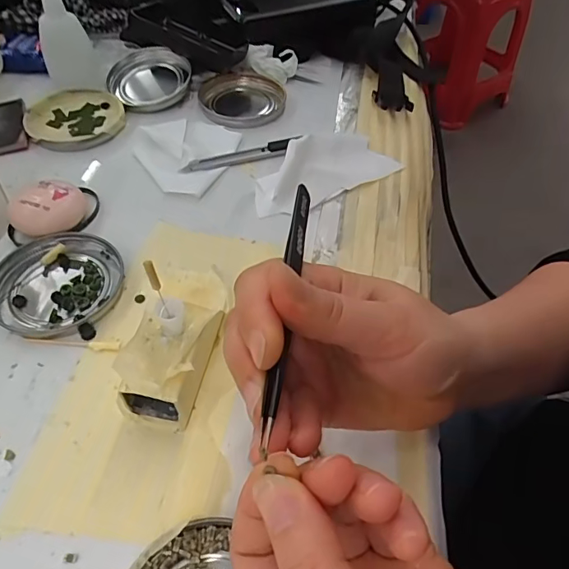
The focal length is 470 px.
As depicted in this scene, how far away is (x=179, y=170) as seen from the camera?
36.9 cm

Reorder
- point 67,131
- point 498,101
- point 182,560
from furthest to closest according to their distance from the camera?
point 498,101 > point 67,131 > point 182,560

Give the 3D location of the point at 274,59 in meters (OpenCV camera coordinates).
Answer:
(-0.010, -0.220, 0.464)

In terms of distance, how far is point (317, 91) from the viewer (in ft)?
1.506

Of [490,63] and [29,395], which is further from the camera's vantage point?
[490,63]

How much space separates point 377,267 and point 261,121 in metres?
0.184

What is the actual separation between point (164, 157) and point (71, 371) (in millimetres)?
188

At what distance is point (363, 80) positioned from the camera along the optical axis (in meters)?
0.464

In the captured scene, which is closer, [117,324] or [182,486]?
[182,486]

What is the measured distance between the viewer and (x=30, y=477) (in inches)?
9.01

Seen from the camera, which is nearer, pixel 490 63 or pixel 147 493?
pixel 147 493

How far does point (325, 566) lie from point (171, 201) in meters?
0.280

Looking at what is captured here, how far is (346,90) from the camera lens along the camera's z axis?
46.4 cm

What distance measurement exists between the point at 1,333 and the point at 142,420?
0.106 metres

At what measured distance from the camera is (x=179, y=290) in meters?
0.262

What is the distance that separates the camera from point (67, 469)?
232mm

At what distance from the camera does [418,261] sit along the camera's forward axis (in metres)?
0.323

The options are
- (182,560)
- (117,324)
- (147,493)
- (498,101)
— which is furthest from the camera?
(498,101)

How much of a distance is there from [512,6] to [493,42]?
143 millimetres

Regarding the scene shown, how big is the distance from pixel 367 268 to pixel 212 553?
0.190 m

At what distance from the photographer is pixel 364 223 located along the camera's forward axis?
1.117 ft

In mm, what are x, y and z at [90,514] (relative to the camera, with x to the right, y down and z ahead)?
(-89, 106, 219)

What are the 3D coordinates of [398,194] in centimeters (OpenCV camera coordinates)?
(8.6, -6.8, 35.9)
